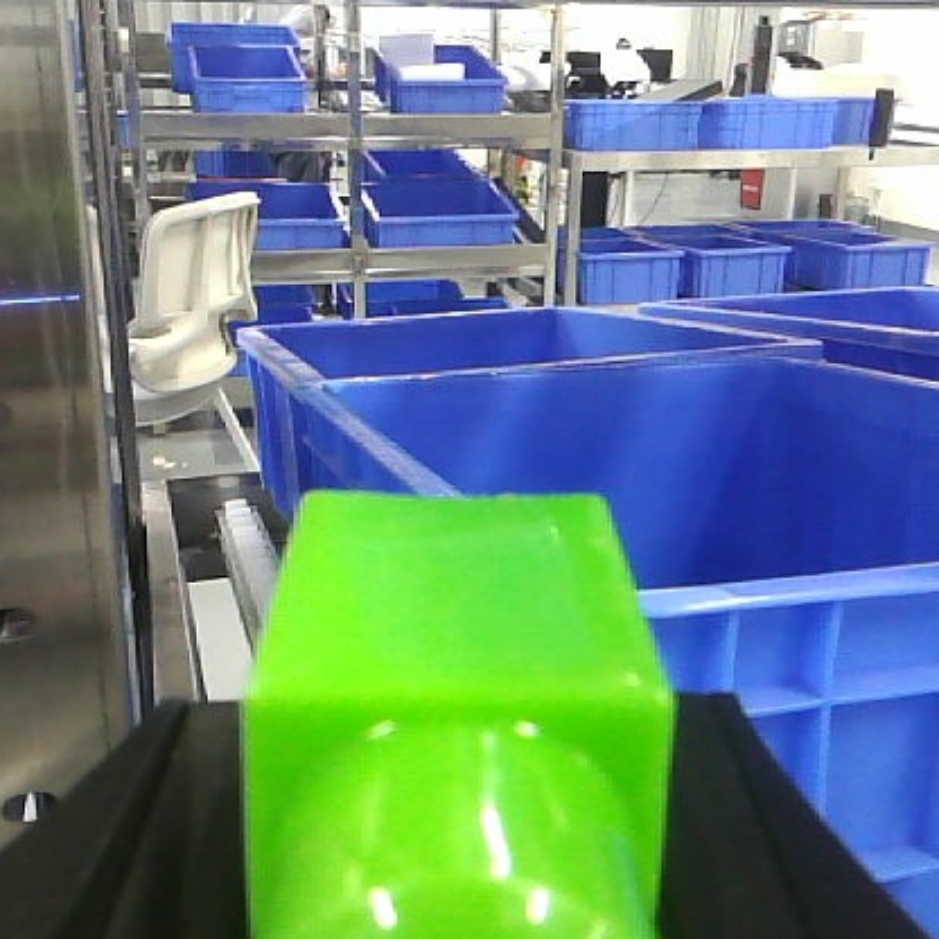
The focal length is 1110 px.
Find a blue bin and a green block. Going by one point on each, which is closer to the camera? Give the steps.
Blue bin: pixel (904, 576), depth ≈ 26.9 cm
Green block: pixel (454, 840), depth ≈ 7.9 cm
Depths: 7.9 < 26.9
Closer to the camera: green block
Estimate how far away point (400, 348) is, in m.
0.918
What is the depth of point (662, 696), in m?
0.087
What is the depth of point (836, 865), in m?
0.086
